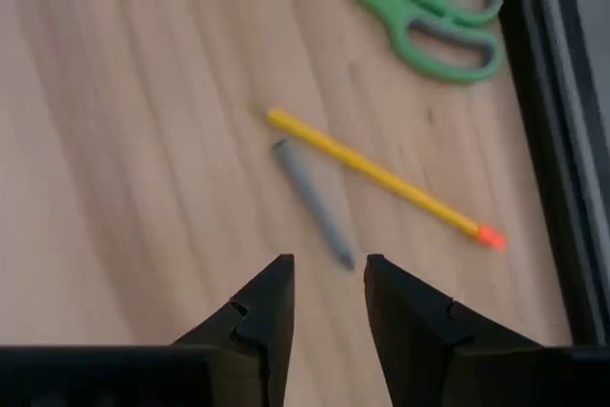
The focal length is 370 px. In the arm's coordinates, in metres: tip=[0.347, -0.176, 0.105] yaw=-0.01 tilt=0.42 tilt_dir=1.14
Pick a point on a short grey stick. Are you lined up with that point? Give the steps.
Short grey stick: pixel (314, 202)
Going straight down, the gripper lands at: (283, 241)
Offset right in the picture: about 0.018 m
Offset up in the picture: about 0.023 m
Picture right, in the arm's axes = (cos(yaw), sin(yaw)) = (cos(-0.01), sin(-0.01)) = (1.000, -0.010)
Picture up, in the arm's axes = (-sin(yaw), cos(yaw)) = (0.010, 1.000)
Move = offset right * picture right + offset up * picture up = 0.018 * (1.000, -0.010) + 0.023 * (0.010, 1.000) = (0.018, 0.023) m
New position = tip + move = (0.347, -0.176) + (0.018, 0.023) = (0.365, -0.153) m
Length of the move = sqrt(0.018^2 + 0.023^2) = 0.029 m
Lined up (within 0.02 m)? 0.029 >= 0.02, so no
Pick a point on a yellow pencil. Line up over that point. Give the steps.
Yellow pencil: pixel (381, 180)
Going straight down, the gripper lands at: (283, 241)
Offset right in the picture: about 0.059 m
Offset up in the picture: about 0.037 m
Picture right, in the arm's axes = (cos(yaw), sin(yaw)) = (cos(-0.01), sin(-0.01)) = (1.000, -0.010)
Picture up, in the arm's axes = (-sin(yaw), cos(yaw)) = (0.010, 1.000)
Move = offset right * picture right + offset up * picture up = 0.059 * (1.000, -0.010) + 0.037 * (0.010, 1.000) = (0.059, 0.036) m
New position = tip + move = (0.347, -0.176) + (0.059, 0.036) = (0.406, -0.140) m
Length of the move = sqrt(0.059^2 + 0.036^2) = 0.069 m
Lined up to begin with (within 0.02 m)? 0.069 >= 0.02, so no
